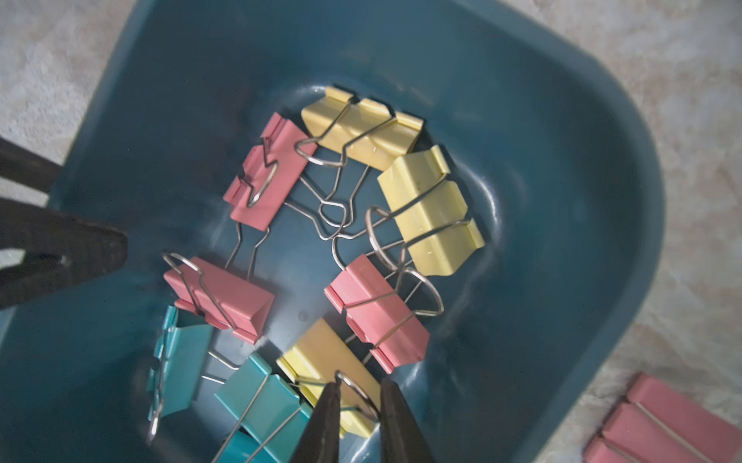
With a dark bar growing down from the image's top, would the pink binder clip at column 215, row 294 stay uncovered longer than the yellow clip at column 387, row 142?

yes

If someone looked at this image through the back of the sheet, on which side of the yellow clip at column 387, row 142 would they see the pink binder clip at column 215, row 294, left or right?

right

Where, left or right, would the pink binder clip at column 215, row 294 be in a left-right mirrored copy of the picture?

right

